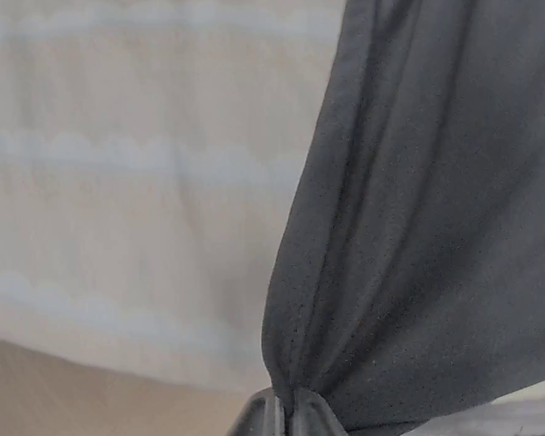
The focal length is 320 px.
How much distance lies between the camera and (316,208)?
0.124 meters

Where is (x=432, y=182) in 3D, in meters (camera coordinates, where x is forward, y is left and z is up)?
(0.127, -0.068, 0.016)

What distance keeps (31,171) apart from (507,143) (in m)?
0.240

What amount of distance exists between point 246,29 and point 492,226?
14.7 centimetres

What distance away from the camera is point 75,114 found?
0.148 meters

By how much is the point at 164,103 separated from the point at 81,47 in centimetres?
6.7

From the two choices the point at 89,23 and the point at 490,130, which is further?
the point at 89,23

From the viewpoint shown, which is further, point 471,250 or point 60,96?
point 60,96

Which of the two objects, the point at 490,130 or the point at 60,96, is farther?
the point at 60,96

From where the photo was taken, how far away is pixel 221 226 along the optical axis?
13.9 cm

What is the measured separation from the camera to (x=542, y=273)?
0.393ft

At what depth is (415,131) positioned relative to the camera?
0.409 ft

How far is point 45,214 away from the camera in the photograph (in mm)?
147

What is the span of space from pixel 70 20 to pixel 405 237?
0.701 feet

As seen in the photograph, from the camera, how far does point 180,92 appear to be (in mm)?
143

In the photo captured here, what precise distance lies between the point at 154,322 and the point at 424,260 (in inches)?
4.86

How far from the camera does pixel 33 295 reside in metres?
0.145

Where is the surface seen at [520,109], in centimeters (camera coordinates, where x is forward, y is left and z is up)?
(12.6, -11.9, 5.4)

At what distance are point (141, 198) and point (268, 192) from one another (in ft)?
0.194

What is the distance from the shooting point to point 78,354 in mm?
142

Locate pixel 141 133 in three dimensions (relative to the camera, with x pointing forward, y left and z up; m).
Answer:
(0.144, 0.062, 0.040)
